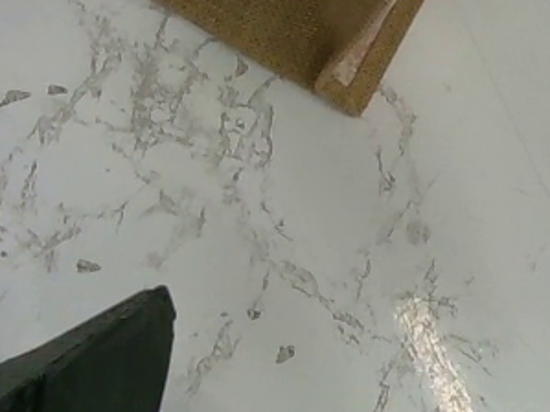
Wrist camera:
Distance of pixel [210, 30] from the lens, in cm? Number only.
38.0

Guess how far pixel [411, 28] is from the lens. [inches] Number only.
15.7

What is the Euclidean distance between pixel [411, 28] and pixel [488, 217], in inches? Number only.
4.5

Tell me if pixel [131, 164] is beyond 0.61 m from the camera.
no

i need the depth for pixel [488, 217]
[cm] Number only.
38.1

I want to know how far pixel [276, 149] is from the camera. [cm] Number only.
37.9

